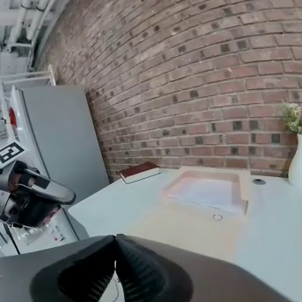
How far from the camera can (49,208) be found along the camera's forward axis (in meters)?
0.199

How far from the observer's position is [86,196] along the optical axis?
1047mm

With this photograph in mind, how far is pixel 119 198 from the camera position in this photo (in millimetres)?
640

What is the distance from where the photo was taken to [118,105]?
3.417 ft

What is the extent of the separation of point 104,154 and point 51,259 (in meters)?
1.343

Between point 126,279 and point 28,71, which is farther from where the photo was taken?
point 28,71

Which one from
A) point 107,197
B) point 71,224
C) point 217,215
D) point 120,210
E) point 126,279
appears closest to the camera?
point 126,279

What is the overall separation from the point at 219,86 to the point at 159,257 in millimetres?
800

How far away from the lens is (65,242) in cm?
109.3

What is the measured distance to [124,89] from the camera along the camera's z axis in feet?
3.166

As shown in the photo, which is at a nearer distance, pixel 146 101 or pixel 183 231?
pixel 183 231

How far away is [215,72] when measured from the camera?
65.2 cm

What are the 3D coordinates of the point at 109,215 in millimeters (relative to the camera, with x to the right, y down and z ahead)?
(-170, 279, 508)

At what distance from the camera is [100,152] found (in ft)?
3.972

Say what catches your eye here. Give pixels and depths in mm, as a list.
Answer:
- paper (208, 192): 576 mm

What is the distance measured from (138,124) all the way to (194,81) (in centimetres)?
47.7

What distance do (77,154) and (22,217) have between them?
3.027 ft

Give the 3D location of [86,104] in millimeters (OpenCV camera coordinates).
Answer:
(-574, -455, 1113)
